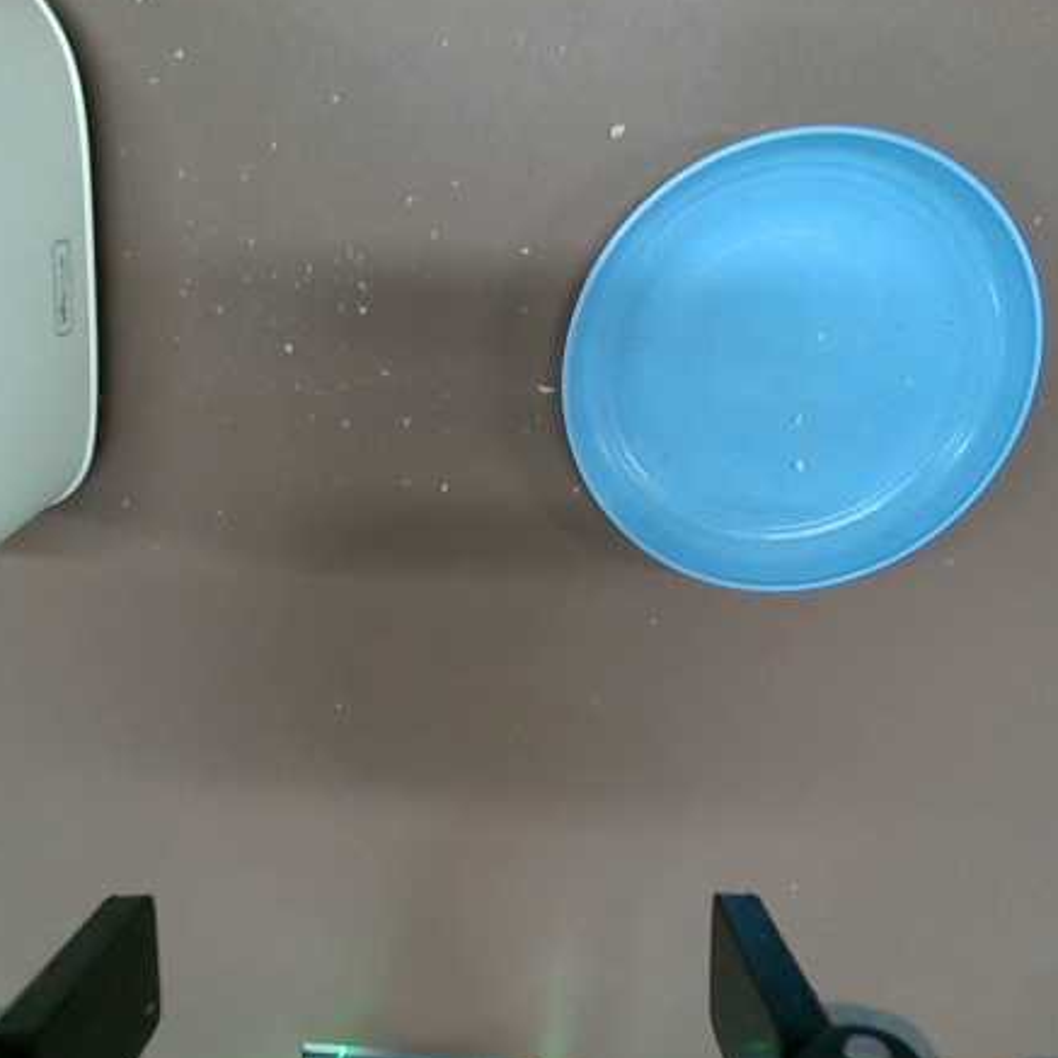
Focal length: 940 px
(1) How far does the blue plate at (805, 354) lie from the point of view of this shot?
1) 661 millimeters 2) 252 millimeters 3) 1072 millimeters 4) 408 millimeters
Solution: 4
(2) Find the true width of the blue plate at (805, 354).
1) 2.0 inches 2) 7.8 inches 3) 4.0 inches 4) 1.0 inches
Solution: 2
